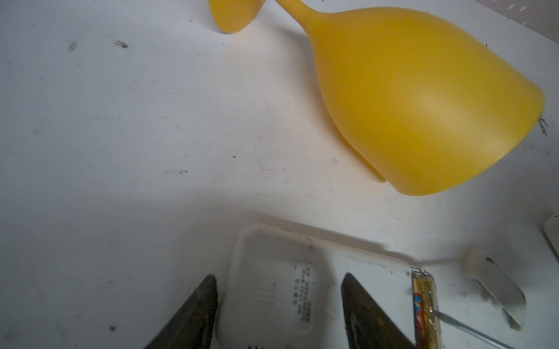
Which way, right or left, would I slide the gripper in a photo edit to move it away from the yellow goblet?
left

Assuming grippers parked at each side edge of the image and the closer one picks things up, will the left gripper pick up the batteries?
no

Suppose a sheet of paper hides the photo's right half. Would most of the batteries be hidden?
yes

